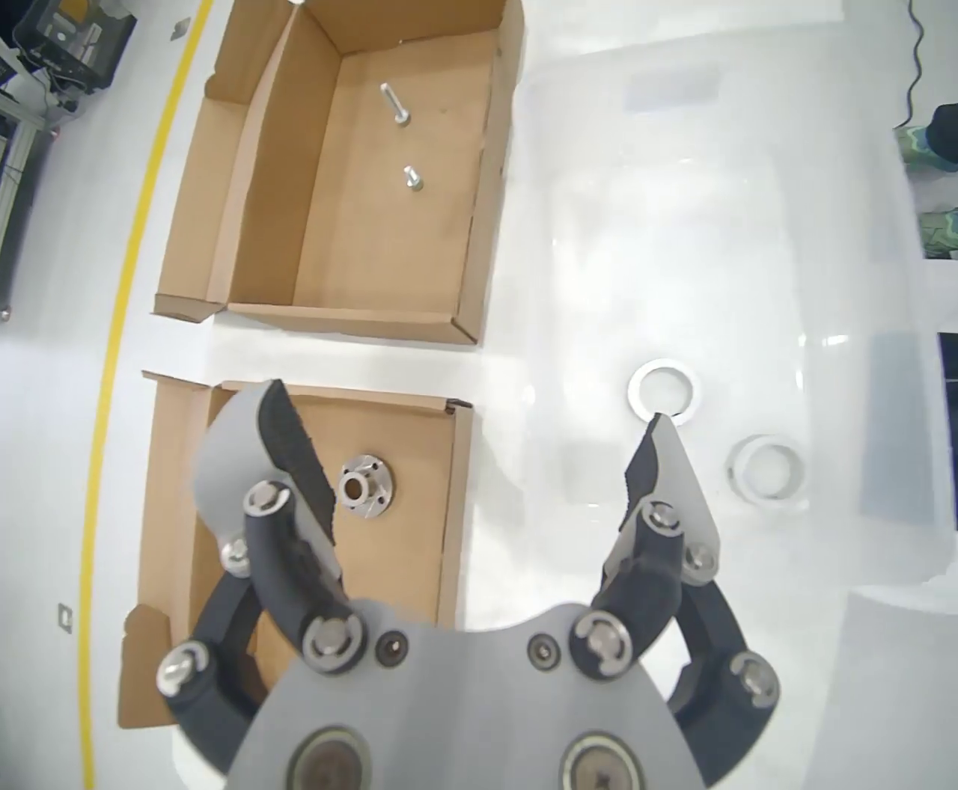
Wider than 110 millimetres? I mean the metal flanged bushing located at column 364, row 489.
No.
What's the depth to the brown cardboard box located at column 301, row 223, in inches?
I'd say 14.1 inches.
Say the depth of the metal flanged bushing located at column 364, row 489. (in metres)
The camera is 0.299 metres from the metal flanged bushing located at column 364, row 489.
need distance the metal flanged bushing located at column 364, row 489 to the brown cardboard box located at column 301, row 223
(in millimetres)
Looks like 275 millimetres.
